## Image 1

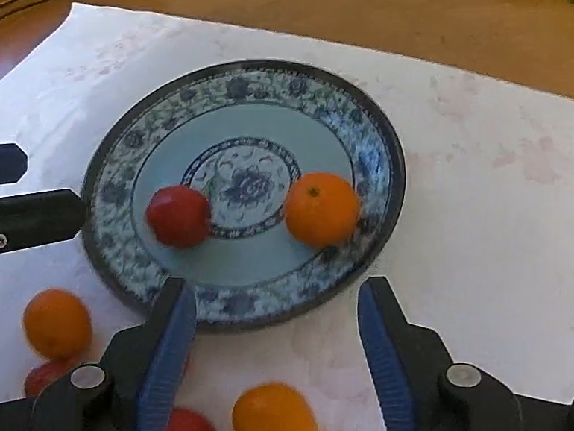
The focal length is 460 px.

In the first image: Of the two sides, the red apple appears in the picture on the left.
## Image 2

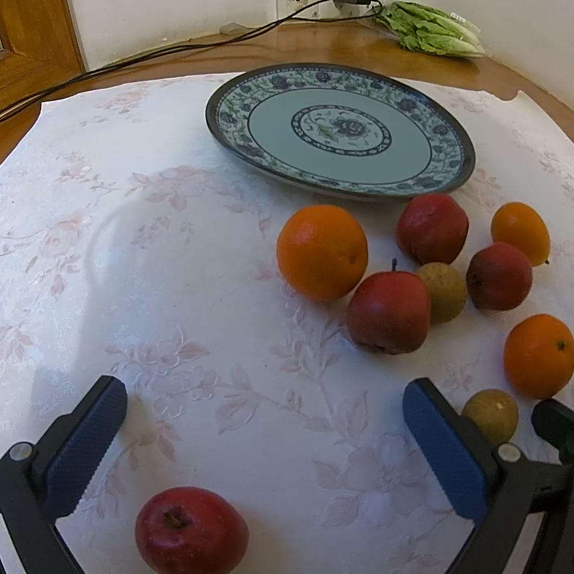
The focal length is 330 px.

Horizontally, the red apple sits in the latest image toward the right.
